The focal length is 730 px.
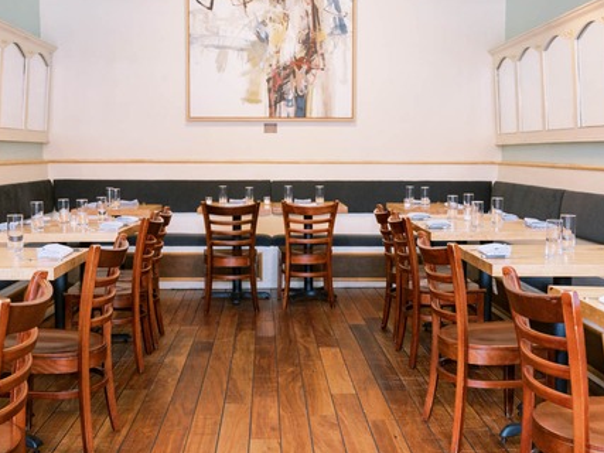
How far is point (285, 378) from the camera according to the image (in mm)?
4302

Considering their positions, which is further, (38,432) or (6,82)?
(6,82)

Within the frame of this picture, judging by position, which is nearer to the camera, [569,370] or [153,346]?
[569,370]

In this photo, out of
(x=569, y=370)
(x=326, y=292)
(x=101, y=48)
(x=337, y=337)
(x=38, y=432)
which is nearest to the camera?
(x=569, y=370)

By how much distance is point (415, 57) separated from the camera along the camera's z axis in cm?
800

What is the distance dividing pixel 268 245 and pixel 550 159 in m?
2.81

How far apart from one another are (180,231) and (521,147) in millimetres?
3672

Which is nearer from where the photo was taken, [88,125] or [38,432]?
[38,432]

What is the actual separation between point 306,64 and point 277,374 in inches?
172

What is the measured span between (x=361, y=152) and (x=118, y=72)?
110 inches

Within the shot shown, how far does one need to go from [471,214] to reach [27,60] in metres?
4.70

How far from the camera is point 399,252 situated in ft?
15.1

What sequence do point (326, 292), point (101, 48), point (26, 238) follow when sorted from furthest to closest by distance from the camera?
point (101, 48)
point (326, 292)
point (26, 238)

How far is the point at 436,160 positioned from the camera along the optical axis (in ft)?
26.8

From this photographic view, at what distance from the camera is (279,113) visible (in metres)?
7.91

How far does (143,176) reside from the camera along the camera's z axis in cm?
796

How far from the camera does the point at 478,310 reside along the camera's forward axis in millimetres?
4242

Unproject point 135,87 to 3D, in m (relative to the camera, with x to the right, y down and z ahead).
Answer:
(-1.81, -1.51, 7.87)

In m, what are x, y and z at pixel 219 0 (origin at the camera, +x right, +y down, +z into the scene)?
(-0.87, -2.40, 7.71)

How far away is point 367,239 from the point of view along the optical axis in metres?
7.17

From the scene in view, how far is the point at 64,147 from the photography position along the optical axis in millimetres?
7950

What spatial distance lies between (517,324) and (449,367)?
5.70 feet

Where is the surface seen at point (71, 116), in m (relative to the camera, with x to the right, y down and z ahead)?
(-2.52, -1.20, 7.91)
